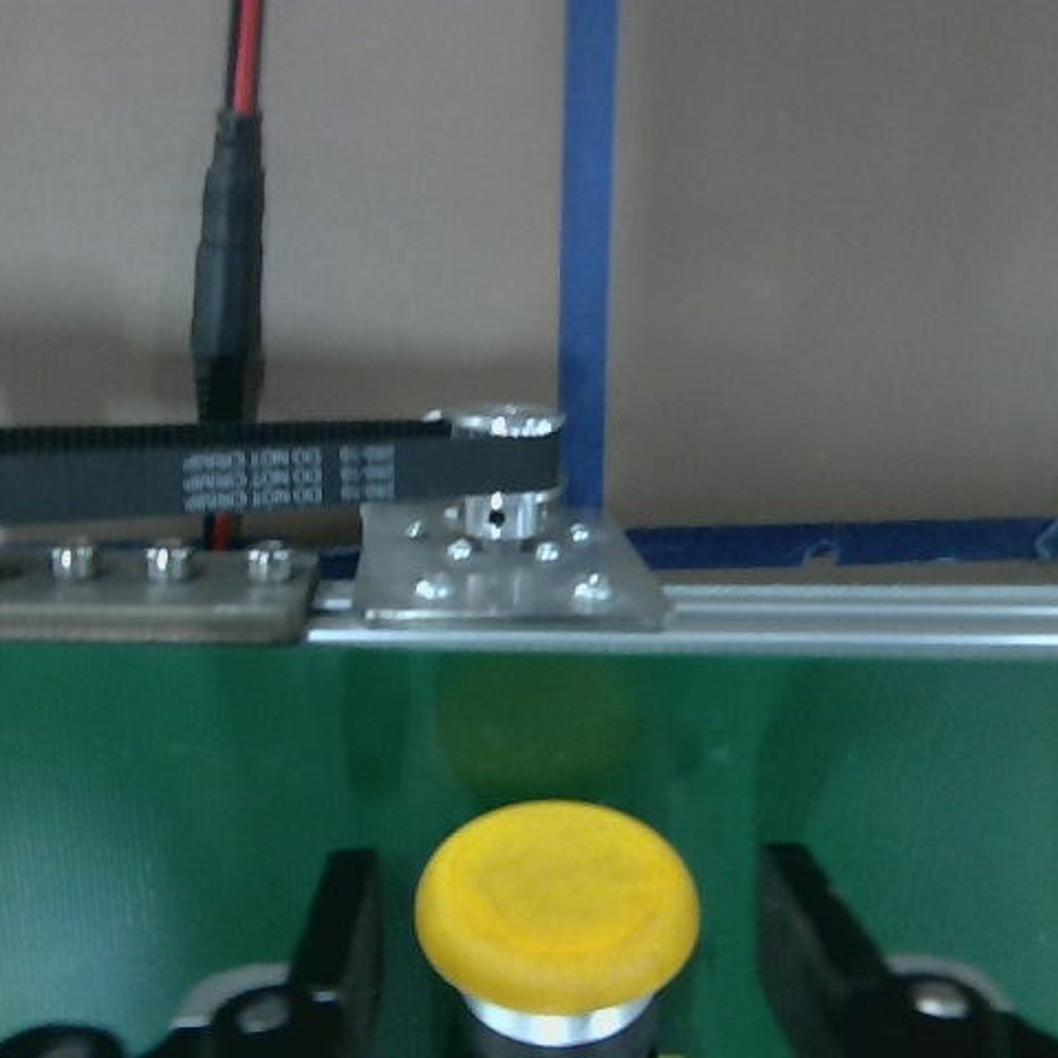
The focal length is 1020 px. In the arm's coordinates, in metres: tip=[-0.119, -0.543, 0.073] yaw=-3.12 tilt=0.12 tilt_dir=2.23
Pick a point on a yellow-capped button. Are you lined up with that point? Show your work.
Yellow-capped button: at (554, 904)
Spot straight below the gripper: (563, 899)
Error right in the image ≈ -0.004 m
Error up in the image ≈ 0.011 m
Image right, in the arm's axes = (cos(yaw), sin(yaw)) = (cos(-3.12), sin(-3.12)) = (-1.000, -0.022)
Image up, in the arm's axes = (-sin(yaw), cos(yaw)) = (0.022, -1.000)
Move = error right * image right + error up * image up = -0.004 * (-1.000, -0.022) + 0.011 * (0.022, -1.000) = (0.004, -0.011) m
Goal = tip + move = (-0.119, -0.543) + (0.004, -0.011) = (-0.115, -0.554) m
Distance to move = sqrt(0.004^2 + (-0.011)^2) = 0.012 m
Lined up (within 0.02 m)? 0.012 < 0.02, so yes
